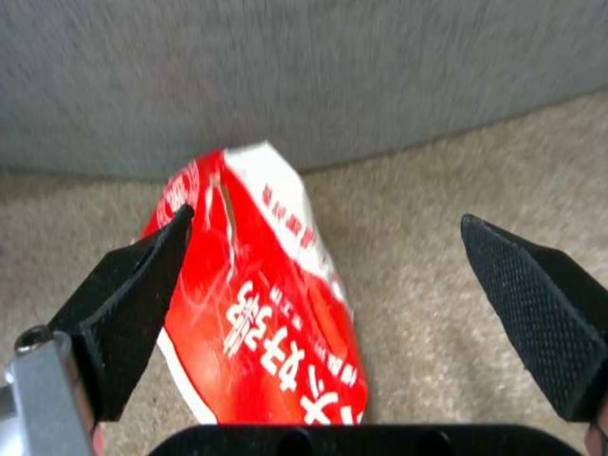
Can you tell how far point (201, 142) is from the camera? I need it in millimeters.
216 millimeters
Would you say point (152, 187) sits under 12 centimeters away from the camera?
No
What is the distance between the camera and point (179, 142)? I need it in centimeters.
21.6 centimeters
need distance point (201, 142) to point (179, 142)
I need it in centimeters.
1.6 centimeters
